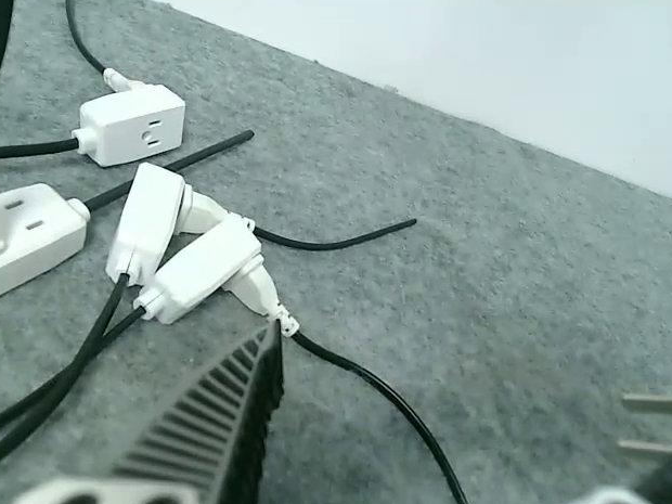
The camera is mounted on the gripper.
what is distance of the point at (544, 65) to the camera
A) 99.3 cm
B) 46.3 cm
B

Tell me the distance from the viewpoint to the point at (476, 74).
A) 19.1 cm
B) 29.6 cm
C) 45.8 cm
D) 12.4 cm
C

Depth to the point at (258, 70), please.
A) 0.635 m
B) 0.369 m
B

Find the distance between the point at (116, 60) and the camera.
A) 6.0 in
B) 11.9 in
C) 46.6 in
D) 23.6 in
B

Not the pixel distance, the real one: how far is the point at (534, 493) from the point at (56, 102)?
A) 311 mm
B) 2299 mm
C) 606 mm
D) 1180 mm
A

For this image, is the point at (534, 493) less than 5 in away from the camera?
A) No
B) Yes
A

